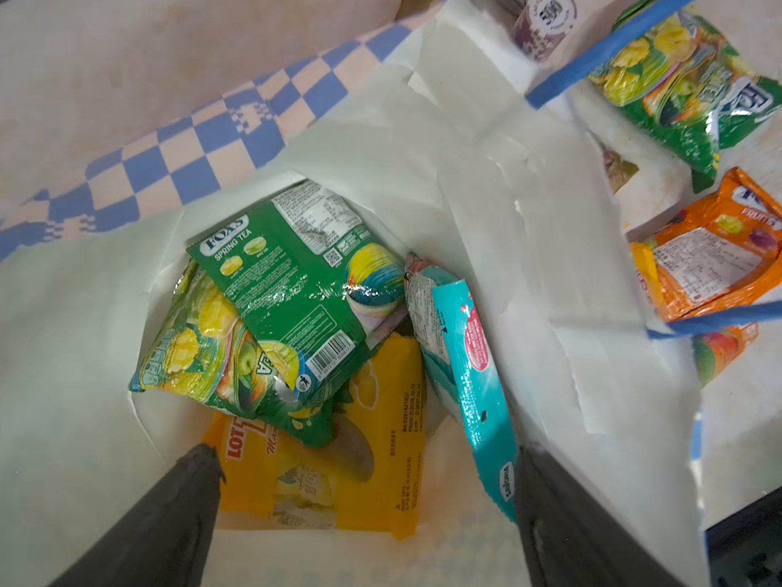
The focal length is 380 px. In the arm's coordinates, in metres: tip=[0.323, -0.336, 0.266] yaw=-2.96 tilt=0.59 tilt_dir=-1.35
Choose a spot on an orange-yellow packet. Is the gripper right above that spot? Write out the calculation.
Orange-yellow packet: at (349, 486)
Going straight down, the gripper lands at: (364, 353)
Offset right in the picture ≈ -0.011 m
Offset up in the picture ≈ -0.085 m
Picture right, in the arm's axes = (cos(yaw), sin(yaw)) = (cos(-2.96), sin(-2.96)) = (-0.984, -0.181)
Picture up, in the arm's axes = (-sin(yaw), cos(yaw)) = (0.181, -0.984)
Move = offset right × picture right + offset up × picture up = -0.011 × (-0.984, -0.181) + (-0.085) × (0.181, -0.984) = (-0.005, 0.086) m
New position = tip + move = (0.323, -0.336) + (-0.005, 0.086) = (0.318, -0.250) m
Distance to move = √((-0.005)² + 0.086²) = 0.086 m
Lined up (within 0.02 m)? 0.086 ≥ 0.02, so no
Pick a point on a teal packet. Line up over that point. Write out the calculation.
Teal packet: at (460, 364)
Going straight down, the gripper lands at: (364, 353)
Offset right in the picture ≈ 0.048 m
Offset up in the picture ≈ 0.009 m, ignoring height (the point only appears below the landing spot because of the viewpoint)
Picture right, in the arm's axes = (cos(yaw), sin(yaw)) = (cos(-2.96), sin(-2.96)) = (-0.984, -0.181)
Picture up, in the arm's axes = (-sin(yaw), cos(yaw)) = (0.181, -0.984)
Move = offset right × picture right + offset up × picture up = 0.048 × (-0.984, -0.181) + 0.009 × (0.181, -0.984) = (-0.046, -0.018) m
New position = tip + move = (0.323, -0.336) + (-0.046, -0.018) = (0.277, -0.354) m
Distance to move = √((-0.046)² + (-0.018)²) = 0.049 m
Lined up already (within 0.02 m)? 0.049 ≥ 0.02, so no
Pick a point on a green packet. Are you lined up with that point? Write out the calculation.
Green packet: at (311, 281)
Going straight down, the gripper lands at: (364, 353)
Offset right in the picture ≈ -0.041 m
Offset up in the picture ≈ 0.052 m
Picture right, in the arm's axes = (cos(yaw), sin(yaw)) = (cos(-2.96), sin(-2.96)) = (-0.984, -0.181)
Picture up, in the arm's axes = (-sin(yaw), cos(yaw)) = (0.181, -0.984)
Move = offset right × picture right + offset up × picture up = -0.041 × (-0.984, -0.181) + 0.052 × (0.181, -0.984) = (0.050, -0.044) m
New position = tip + move = (0.323, -0.336) + (0.050, -0.044) = (0.373, -0.380) m
Distance to move = √(0.050² + (-0.044)²) = 0.067 m
Lined up (within 0.02 m)? 0.067 ≥ 0.02, so no
